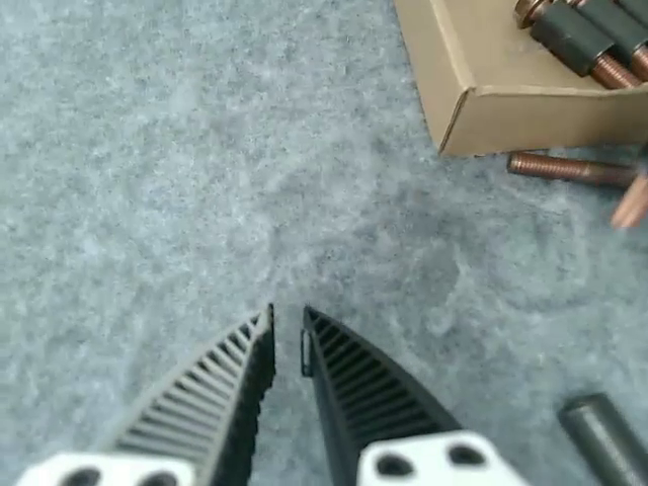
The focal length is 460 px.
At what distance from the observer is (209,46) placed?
0.706ft

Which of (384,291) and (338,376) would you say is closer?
(338,376)

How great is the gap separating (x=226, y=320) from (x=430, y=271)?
7.7cm

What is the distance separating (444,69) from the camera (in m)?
0.179

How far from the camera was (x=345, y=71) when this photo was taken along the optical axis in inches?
8.29

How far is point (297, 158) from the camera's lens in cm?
19.0

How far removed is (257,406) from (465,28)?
20.9 cm

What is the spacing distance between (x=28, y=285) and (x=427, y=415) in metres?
0.159

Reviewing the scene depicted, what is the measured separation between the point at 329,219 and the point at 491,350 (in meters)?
0.076

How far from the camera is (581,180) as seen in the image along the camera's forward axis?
0.611 ft

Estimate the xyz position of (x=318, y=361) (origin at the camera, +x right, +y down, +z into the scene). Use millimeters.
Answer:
(-1, 27, 106)

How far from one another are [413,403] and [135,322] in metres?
0.117

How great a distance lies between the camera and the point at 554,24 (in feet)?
0.707

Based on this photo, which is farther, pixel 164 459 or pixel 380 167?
pixel 380 167

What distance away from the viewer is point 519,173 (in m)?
0.188

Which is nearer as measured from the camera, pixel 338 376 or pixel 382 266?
pixel 338 376

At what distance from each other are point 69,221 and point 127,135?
0.043 m

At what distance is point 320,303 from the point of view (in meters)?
0.167

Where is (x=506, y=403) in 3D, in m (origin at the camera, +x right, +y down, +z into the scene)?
(0.063, 0.053, 0.156)

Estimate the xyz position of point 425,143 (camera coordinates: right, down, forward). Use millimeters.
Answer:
(44, -44, 195)

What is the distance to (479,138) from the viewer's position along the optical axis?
0.187 meters
